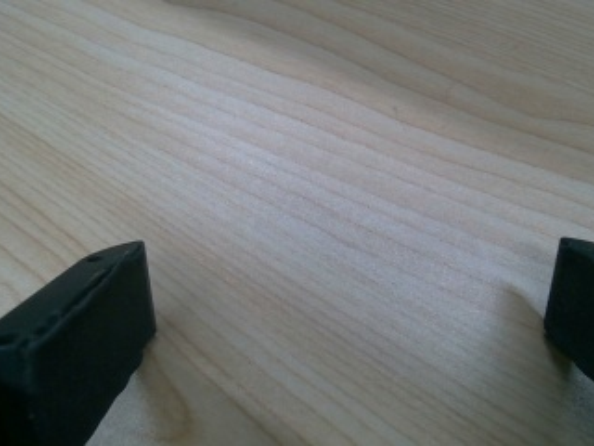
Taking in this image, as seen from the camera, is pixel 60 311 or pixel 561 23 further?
pixel 561 23

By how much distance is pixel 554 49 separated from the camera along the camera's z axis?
0.14 metres

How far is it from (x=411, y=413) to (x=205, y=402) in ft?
0.15

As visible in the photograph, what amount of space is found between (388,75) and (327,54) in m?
0.02

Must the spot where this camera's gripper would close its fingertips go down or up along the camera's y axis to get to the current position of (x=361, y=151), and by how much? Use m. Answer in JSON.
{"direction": "up", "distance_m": 0.028}

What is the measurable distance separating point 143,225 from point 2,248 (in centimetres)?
3.8

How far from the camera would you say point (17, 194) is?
0.390 ft

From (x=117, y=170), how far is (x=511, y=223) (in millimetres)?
113

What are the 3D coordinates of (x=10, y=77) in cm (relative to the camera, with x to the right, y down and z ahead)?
(-9.7, -4.9, 13.9)

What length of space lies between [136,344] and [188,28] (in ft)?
0.38

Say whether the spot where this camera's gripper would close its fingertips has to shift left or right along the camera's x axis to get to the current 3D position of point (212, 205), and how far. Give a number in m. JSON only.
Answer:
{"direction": "left", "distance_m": 0.037}

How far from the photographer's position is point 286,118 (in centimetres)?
12.7

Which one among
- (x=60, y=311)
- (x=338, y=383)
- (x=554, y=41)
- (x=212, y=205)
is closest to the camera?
(x=60, y=311)

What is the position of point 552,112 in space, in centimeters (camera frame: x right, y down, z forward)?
(8.1, -3.5, 12.4)

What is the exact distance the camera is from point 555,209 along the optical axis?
0.11 metres

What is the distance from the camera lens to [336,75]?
0.13m

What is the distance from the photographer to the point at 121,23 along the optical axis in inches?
5.87

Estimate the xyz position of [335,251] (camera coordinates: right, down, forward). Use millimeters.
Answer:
(10, 8, 107)

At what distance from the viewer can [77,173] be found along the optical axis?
0.12 meters

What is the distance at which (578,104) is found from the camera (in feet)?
0.41

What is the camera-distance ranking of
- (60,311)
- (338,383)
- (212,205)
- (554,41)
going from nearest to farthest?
(60,311), (338,383), (212,205), (554,41)

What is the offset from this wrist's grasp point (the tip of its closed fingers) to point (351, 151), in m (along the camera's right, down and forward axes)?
(0.003, -0.028, 0.008)

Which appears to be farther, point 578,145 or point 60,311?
point 578,145

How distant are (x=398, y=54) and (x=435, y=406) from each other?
0.11m

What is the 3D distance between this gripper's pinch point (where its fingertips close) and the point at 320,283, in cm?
1.5

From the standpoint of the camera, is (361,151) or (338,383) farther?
(361,151)

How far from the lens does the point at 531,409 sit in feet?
0.29
